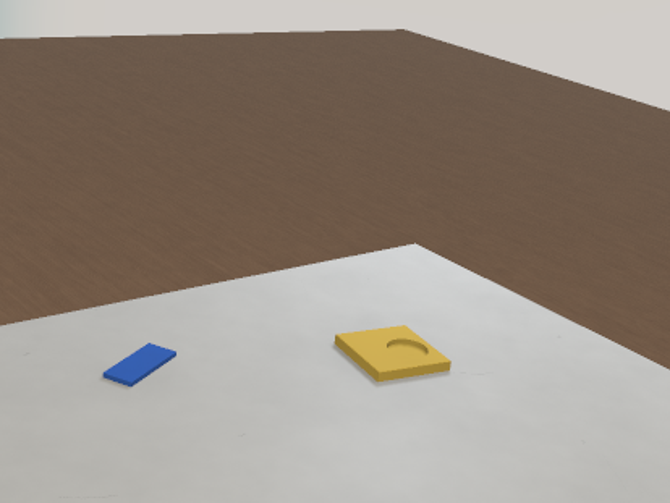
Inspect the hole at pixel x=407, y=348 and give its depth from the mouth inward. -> 4 mm.
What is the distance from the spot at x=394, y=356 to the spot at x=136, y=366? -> 206 mm.
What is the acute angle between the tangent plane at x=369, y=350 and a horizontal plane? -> 1°.
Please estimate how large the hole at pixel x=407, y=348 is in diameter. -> 35 mm.
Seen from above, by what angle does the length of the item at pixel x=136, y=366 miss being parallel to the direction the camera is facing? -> 21°.
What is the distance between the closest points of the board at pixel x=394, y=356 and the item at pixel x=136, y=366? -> 136 mm.
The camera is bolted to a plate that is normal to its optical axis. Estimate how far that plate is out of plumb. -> 21°.
